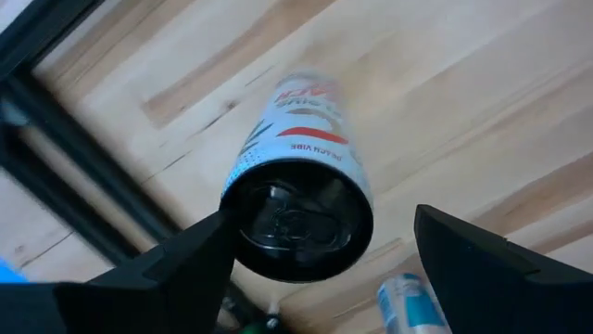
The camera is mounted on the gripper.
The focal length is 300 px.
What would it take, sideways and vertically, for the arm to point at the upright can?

1.1 cm to the left; 1.0 cm up

